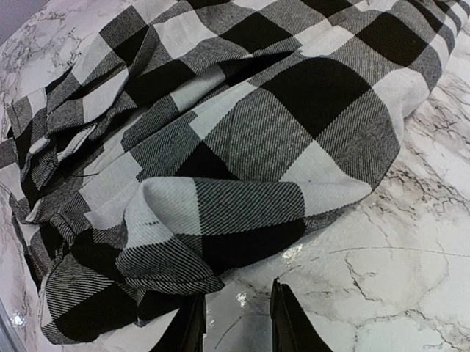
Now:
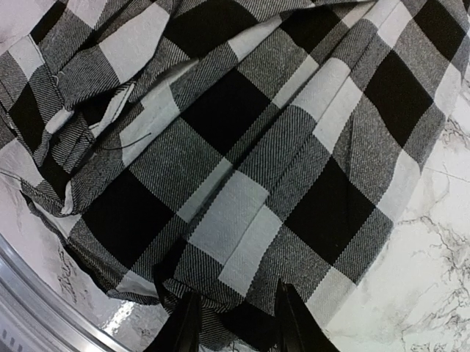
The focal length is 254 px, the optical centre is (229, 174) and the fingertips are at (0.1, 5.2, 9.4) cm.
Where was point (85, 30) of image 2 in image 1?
[75, 85]
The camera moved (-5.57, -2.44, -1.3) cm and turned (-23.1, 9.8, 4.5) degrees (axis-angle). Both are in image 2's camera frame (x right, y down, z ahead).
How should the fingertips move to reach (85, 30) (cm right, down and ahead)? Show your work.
Same point in image 1: (75, 85)
Lens distortion: too large to triangulate
Estimated depth: about 10.8 cm
Right of the camera: about -7.9 cm
Down from the camera: about -7.9 cm
Offset = (right, down, depth) - fingertips = (-7.9, -7.9, 10.8) - (0.1, 5.2, 9.4) = (-8.0, -13.1, 1.4) cm
Is that point where the fingertips would close? no
